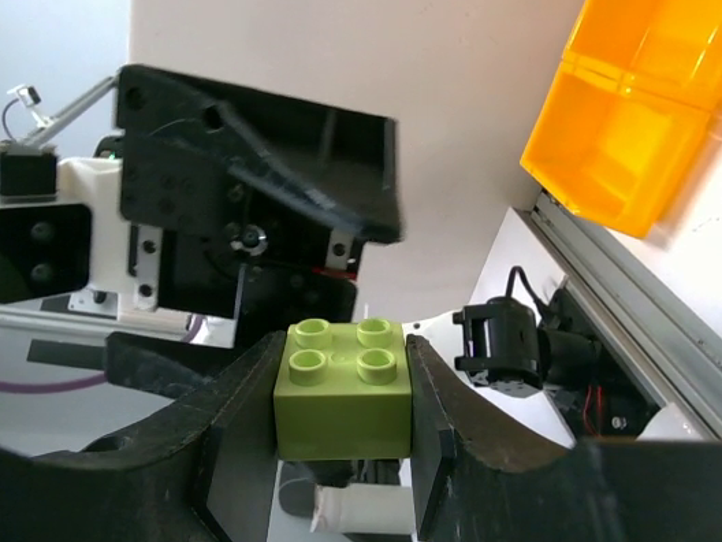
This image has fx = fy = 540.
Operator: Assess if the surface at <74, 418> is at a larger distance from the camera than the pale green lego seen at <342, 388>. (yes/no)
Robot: yes
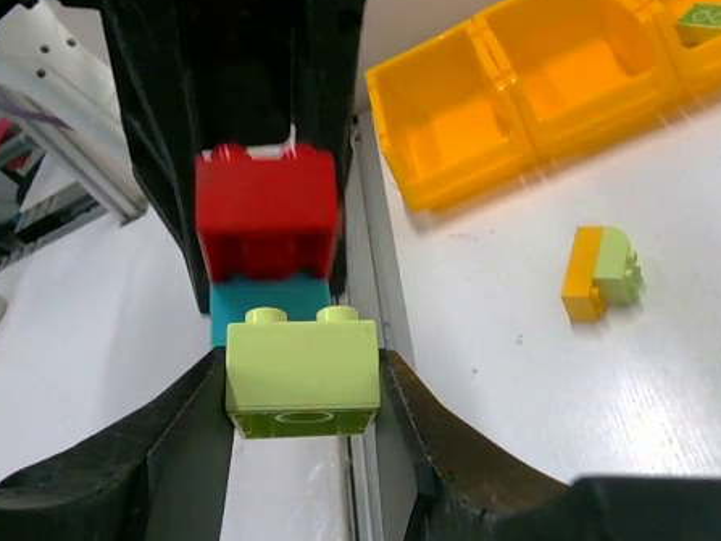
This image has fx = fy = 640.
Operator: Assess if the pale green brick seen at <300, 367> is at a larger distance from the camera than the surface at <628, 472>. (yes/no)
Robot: no
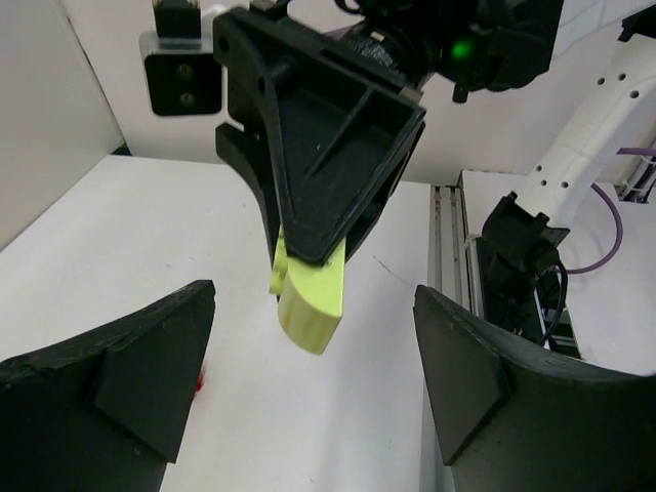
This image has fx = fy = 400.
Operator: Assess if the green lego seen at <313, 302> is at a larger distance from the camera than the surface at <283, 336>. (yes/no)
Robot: no
